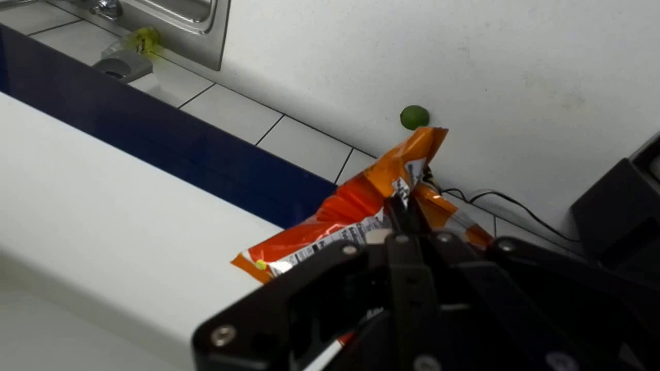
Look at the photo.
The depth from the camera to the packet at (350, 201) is 17.1 cm.
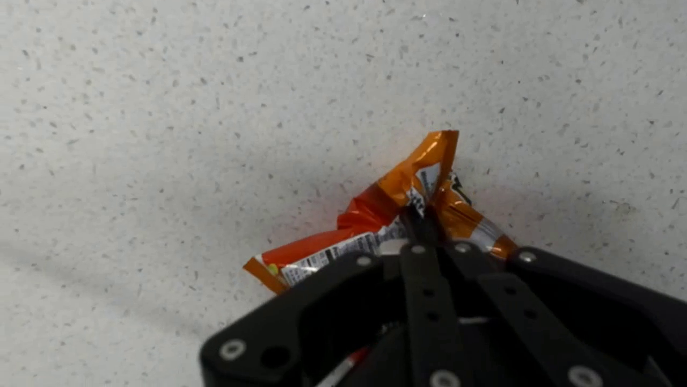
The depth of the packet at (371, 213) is 16.9 cm.
